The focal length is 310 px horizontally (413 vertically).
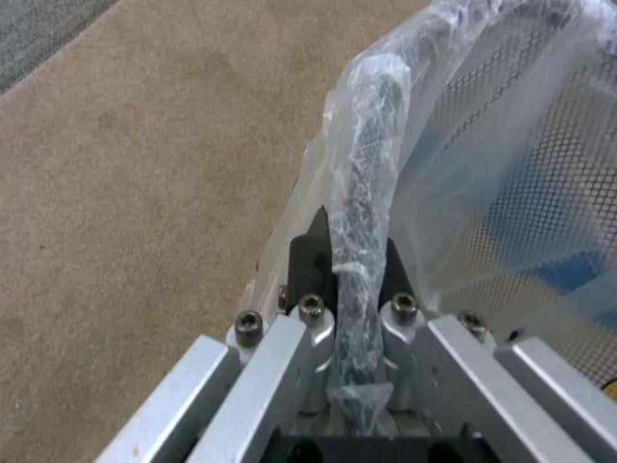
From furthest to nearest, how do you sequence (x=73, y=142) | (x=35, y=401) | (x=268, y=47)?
(x=268, y=47) > (x=73, y=142) > (x=35, y=401)

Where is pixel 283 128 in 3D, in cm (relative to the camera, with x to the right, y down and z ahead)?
(-3.7, -11.6, 46.0)

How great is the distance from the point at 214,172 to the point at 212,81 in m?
0.123

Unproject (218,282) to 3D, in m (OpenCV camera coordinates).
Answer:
(-0.106, 0.043, 0.369)

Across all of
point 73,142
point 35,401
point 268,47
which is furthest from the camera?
point 268,47

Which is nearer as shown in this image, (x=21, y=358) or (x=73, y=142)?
(x=21, y=358)

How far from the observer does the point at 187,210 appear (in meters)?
0.394

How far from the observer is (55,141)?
395 millimetres

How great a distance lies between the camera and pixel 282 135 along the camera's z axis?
455 mm

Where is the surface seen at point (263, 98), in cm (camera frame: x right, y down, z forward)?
(-6.7, -15.3, 47.3)

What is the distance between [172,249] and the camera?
1.227 ft

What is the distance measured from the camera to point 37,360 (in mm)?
313

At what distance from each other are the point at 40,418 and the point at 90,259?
0.412 ft

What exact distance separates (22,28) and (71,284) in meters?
0.329

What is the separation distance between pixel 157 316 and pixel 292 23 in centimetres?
41.6

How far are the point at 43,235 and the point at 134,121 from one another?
0.151 metres

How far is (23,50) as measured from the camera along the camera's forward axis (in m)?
0.441

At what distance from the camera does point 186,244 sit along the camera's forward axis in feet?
1.244

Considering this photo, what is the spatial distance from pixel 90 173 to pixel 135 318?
0.520ft

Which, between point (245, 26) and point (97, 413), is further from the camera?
point (245, 26)

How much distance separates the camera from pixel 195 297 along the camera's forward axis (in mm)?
360

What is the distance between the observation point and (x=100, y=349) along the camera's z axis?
1.070 ft

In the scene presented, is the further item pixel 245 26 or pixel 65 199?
pixel 245 26
